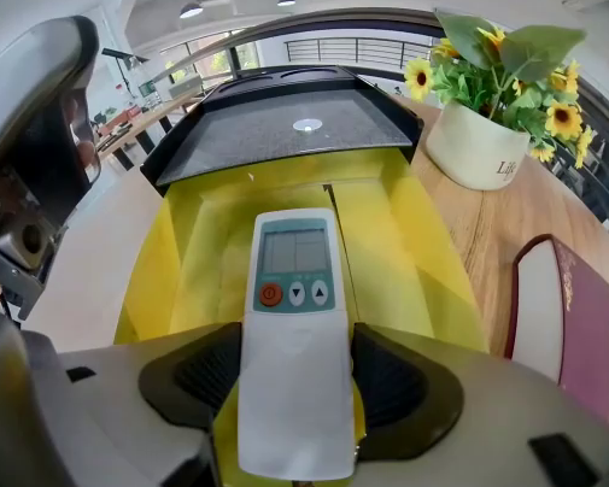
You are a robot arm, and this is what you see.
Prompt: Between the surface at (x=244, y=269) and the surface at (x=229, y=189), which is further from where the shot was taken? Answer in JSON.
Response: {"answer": "surface at (x=229, y=189)"}

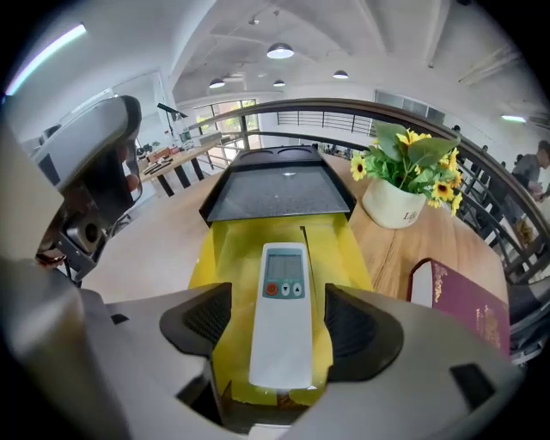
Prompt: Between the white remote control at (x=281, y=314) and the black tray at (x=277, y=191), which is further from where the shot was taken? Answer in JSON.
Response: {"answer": "black tray"}

